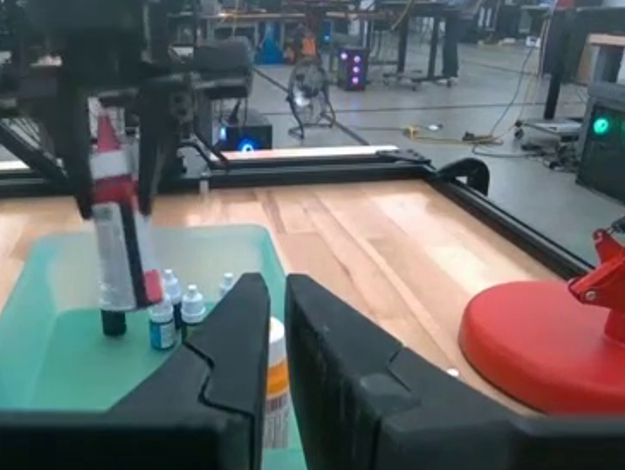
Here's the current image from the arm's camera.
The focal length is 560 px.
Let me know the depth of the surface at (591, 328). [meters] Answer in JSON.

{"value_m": 0.425}

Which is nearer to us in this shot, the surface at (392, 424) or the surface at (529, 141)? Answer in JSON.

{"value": "surface at (392, 424)"}

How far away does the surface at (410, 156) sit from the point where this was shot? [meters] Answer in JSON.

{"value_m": 0.872}

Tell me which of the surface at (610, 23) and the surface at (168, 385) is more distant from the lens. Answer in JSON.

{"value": "surface at (610, 23)"}

